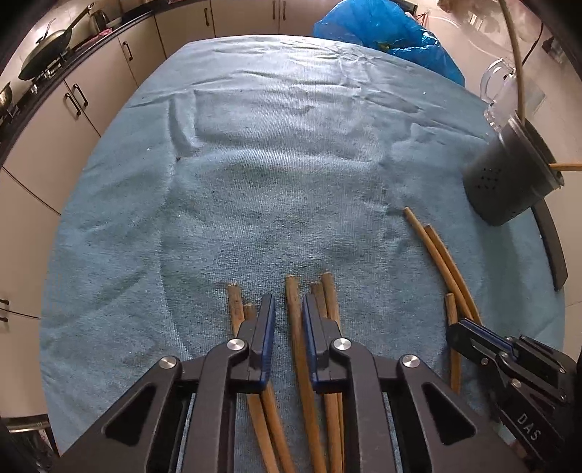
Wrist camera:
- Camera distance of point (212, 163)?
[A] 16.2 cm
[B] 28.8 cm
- [A]
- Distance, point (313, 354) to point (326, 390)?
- 1.5 cm
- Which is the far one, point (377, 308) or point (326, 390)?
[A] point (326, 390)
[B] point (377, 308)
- [B]
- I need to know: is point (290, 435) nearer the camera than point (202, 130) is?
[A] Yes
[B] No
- [A]
